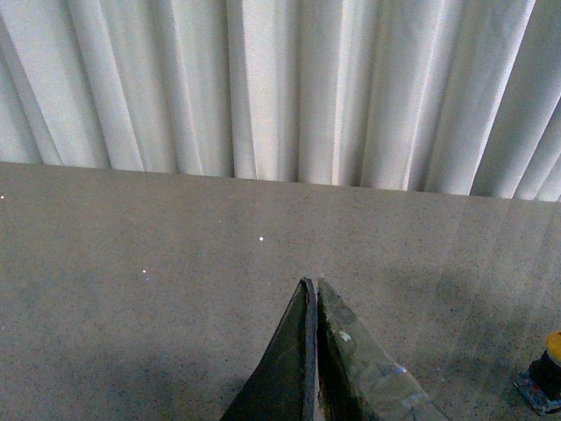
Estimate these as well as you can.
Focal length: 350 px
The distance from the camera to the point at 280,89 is 623mm.
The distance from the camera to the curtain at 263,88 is 605mm.
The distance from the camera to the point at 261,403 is 57mm.
